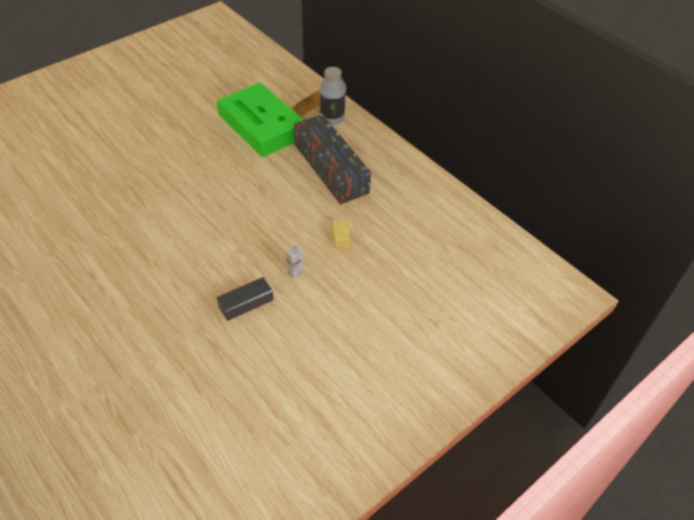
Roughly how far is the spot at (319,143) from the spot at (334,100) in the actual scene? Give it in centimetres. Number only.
12.2

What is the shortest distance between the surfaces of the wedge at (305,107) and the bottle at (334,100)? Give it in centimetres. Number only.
2.0

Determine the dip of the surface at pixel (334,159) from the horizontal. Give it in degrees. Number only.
0

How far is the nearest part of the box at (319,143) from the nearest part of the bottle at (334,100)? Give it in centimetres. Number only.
3.6

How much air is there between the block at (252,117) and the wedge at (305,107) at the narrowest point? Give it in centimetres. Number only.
1.9

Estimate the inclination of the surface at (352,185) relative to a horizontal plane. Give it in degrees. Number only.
89

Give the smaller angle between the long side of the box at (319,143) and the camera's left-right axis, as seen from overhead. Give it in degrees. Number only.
61

